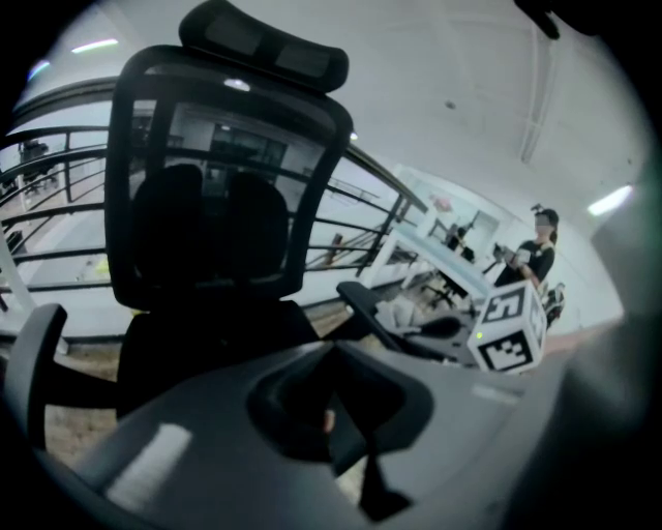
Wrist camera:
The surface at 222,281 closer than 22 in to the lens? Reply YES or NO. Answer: YES
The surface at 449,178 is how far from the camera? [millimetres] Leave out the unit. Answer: 2844
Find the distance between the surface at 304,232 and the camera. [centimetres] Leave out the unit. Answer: 37.0
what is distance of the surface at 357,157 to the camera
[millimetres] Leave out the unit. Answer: 669
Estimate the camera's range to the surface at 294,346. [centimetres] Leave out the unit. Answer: 35.5
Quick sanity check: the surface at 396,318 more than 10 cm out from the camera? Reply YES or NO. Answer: YES
